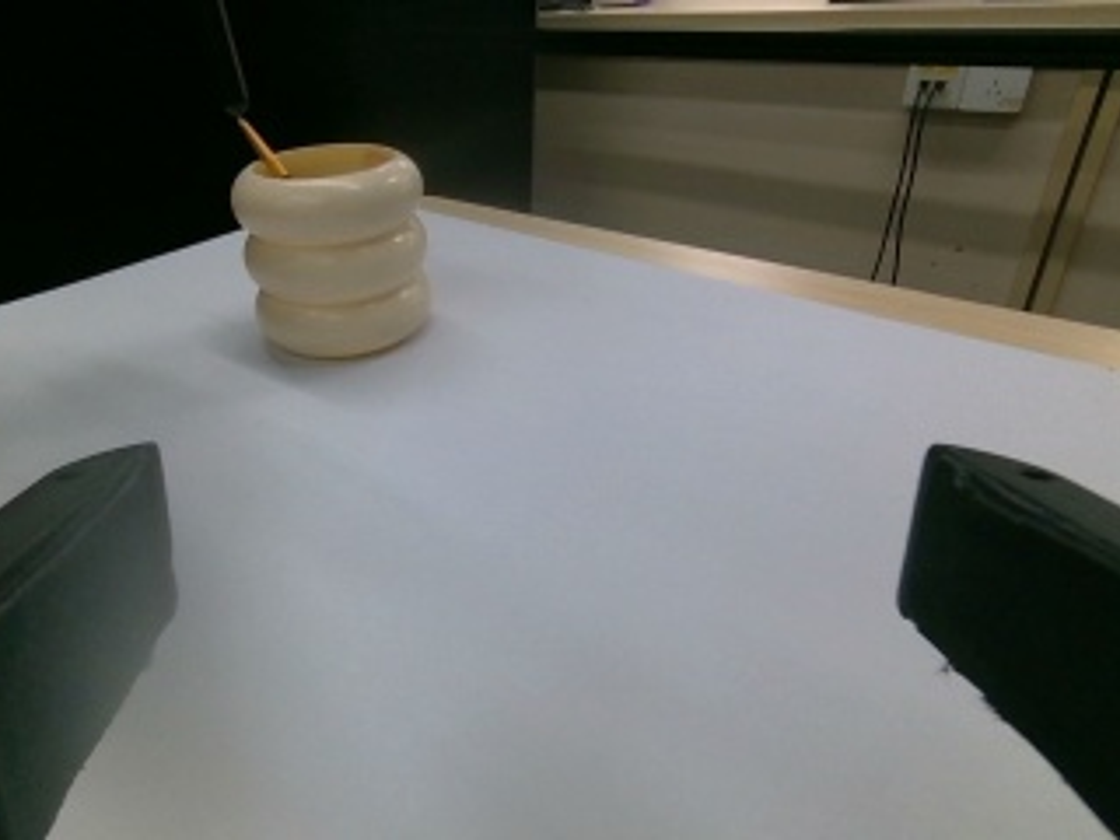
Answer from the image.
The true width of the cream ribbed cup is 95 mm.
